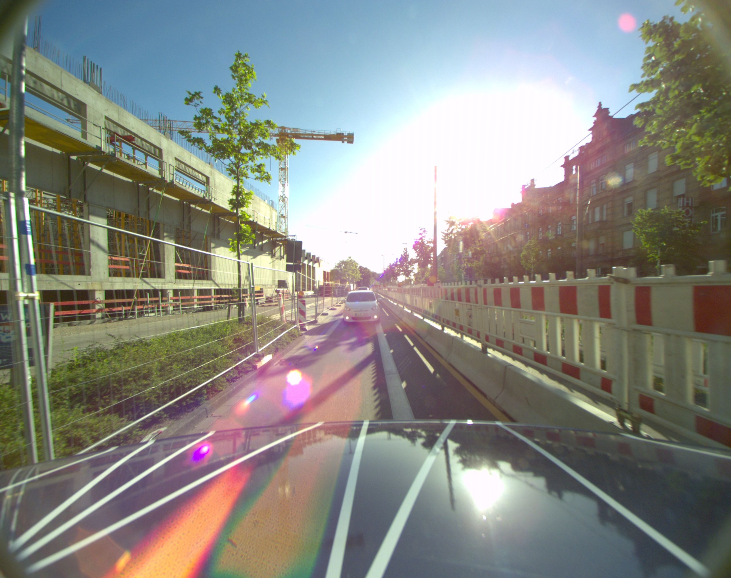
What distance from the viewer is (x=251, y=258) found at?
26.2 m

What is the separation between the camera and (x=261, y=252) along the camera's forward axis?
92.6ft

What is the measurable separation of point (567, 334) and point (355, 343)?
6258 millimetres

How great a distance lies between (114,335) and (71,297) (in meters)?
13.7

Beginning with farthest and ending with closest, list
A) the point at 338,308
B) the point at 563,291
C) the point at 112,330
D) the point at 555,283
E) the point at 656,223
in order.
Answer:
the point at 555,283, the point at 563,291, the point at 338,308, the point at 656,223, the point at 112,330

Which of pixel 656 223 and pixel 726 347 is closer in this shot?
pixel 726 347

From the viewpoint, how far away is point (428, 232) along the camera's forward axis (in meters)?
22.2

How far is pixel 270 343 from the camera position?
6.32 meters

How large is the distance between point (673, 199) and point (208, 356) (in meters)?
39.7

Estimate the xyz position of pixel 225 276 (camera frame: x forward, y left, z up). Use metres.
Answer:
(22.34, 12.29, 1.35)

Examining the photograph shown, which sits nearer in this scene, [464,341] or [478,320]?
[478,320]

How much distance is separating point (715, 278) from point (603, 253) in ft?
34.1

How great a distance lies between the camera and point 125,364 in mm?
4106

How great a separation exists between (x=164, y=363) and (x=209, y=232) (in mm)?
19740

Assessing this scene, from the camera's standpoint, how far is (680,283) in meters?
25.9

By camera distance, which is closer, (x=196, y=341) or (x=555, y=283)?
(x=196, y=341)

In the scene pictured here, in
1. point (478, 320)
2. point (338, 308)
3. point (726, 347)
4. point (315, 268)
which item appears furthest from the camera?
point (315, 268)

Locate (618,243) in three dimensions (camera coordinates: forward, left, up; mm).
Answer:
(30220, -29618, 5673)

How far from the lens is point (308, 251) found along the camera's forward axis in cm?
4294

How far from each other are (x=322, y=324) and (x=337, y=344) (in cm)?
448

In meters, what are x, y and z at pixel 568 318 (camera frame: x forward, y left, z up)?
(2.28, -1.79, -0.23)

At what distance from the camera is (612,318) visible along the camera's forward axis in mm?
1880

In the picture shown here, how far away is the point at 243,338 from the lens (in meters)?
6.11
